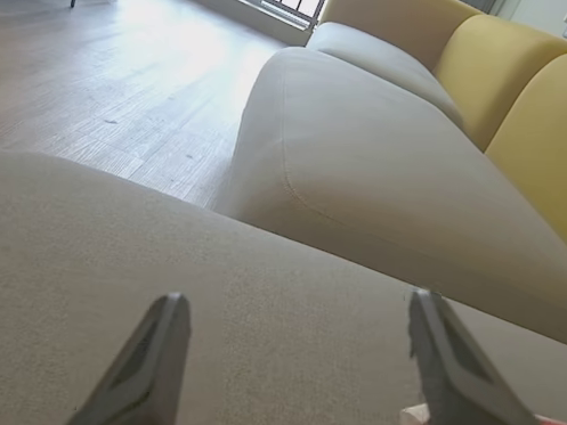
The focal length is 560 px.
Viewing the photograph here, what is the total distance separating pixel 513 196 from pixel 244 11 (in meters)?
2.427

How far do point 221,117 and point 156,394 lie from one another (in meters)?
1.671

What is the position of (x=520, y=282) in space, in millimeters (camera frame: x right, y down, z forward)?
(307, 91, 717)

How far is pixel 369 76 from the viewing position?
4.683ft

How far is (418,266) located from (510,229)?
0.216 metres

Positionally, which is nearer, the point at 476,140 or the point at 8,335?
the point at 8,335

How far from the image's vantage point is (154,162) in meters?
1.275

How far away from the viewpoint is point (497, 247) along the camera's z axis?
73.7 centimetres

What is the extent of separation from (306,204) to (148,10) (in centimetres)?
212.3

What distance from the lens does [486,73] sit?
1.742m

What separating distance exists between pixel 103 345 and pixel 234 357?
2.79 inches

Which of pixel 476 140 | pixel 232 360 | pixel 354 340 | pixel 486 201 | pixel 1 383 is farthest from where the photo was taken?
pixel 476 140

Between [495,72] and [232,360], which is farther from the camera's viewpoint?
[495,72]

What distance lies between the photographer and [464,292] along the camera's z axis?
694 mm

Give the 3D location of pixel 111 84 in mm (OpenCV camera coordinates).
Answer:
(-479, -355, 1571)

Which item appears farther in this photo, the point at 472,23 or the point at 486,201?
the point at 472,23

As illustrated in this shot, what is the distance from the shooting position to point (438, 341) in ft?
0.285

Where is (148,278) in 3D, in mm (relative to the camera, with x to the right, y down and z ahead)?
(-84, 42, 352)

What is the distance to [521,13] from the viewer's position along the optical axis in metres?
2.535

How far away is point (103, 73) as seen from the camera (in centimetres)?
162.6

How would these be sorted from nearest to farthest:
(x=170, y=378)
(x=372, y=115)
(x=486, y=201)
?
(x=170, y=378), (x=486, y=201), (x=372, y=115)

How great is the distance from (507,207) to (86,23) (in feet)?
5.291

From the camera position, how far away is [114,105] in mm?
1460
